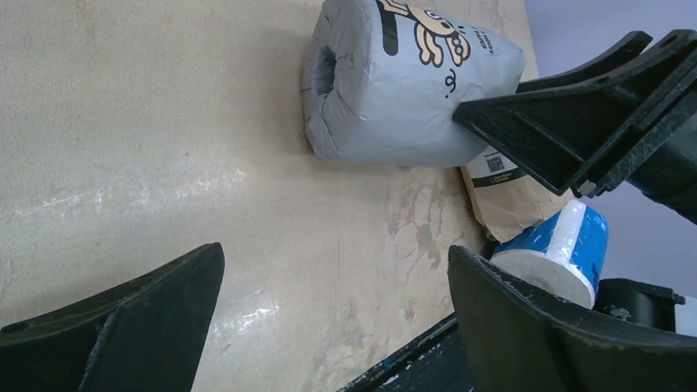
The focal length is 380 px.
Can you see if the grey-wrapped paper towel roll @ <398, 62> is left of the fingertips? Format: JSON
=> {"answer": false}
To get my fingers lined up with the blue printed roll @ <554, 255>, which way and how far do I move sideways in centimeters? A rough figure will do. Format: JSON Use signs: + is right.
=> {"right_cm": 21}
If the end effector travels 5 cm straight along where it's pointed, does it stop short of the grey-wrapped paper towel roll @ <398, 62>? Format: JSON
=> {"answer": true}
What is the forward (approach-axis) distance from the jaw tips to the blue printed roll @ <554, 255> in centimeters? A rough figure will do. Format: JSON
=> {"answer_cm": 12}
